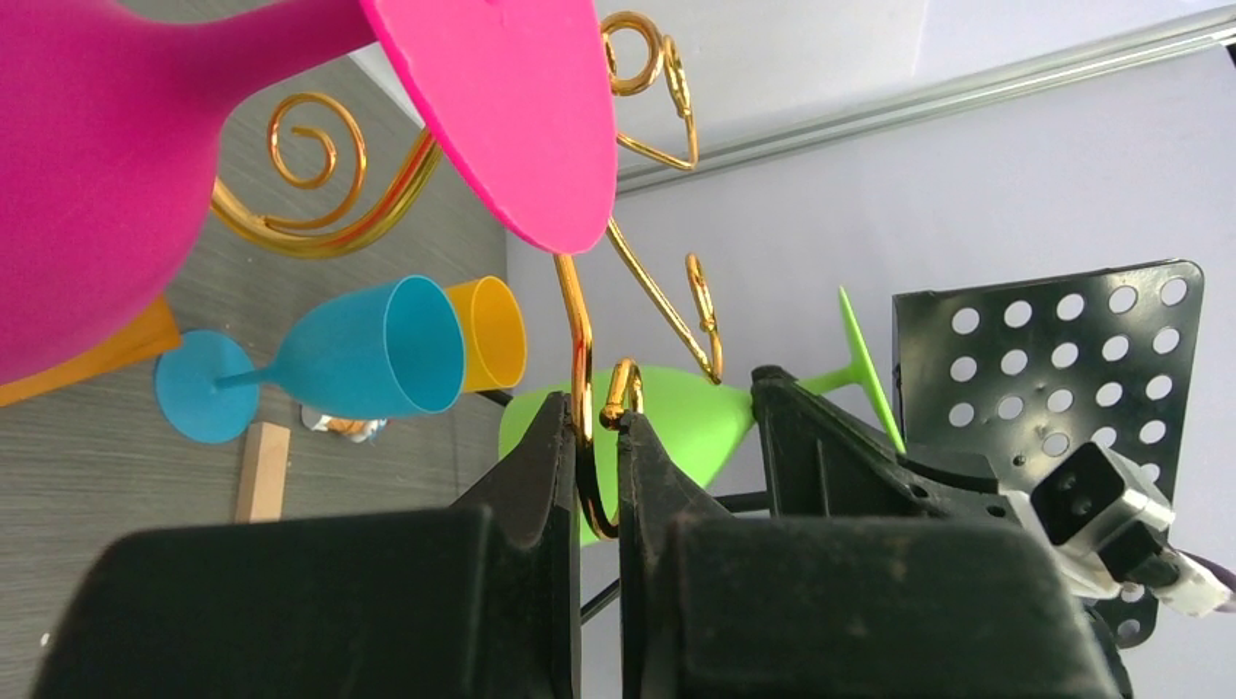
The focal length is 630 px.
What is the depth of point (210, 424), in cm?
40.4
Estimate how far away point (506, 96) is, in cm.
7.8
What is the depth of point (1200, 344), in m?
0.676
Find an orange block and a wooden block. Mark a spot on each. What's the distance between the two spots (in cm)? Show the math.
Orange block: pixel (147, 335), depth: about 35.6 cm
Wooden block: pixel (264, 466), depth: about 42.5 cm
Gap in the image plane: about 9.2 cm
Depth gap = 42.5 - 35.6 = 6.9 cm
Distance = sqrt(gap in the image plane^2 + depth gap^2) = sqrt(9.2^2 + 6.9^2) = 11.5 cm
